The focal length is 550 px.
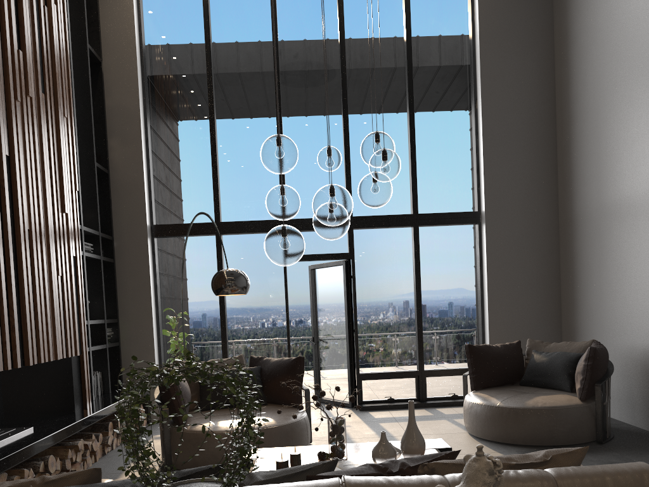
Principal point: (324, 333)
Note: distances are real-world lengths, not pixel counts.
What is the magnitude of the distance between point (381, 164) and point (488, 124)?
4598mm

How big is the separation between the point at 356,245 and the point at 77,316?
11.7 ft

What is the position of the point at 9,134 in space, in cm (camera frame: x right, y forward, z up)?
(-242, 426, 153)

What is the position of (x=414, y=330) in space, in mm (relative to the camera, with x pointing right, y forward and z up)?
(1204, 7398, 51)

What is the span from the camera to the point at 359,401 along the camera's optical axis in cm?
731

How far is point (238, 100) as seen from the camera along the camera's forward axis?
23.6 feet

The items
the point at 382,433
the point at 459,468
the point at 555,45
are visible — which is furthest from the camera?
the point at 555,45

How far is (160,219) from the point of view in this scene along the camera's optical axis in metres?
7.22

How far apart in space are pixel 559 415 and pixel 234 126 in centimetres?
524

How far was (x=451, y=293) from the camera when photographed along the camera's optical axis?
7392 mm

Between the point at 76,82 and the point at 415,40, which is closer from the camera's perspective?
the point at 76,82

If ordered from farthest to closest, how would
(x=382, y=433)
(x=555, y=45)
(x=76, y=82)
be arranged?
(x=555, y=45), (x=76, y=82), (x=382, y=433)

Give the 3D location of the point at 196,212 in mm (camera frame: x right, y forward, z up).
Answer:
(-1674, 7237, 1579)

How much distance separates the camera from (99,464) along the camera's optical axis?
5.15 metres

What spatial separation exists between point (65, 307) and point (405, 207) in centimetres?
434

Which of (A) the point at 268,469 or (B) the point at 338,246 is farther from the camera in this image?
(B) the point at 338,246

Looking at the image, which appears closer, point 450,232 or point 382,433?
point 382,433

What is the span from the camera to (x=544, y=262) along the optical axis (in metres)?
7.14

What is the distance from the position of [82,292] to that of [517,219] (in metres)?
5.24

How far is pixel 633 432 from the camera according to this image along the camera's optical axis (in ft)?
17.8

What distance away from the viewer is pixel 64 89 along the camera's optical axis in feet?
17.3

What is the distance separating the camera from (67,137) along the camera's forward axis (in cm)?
534

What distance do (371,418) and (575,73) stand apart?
4728 mm
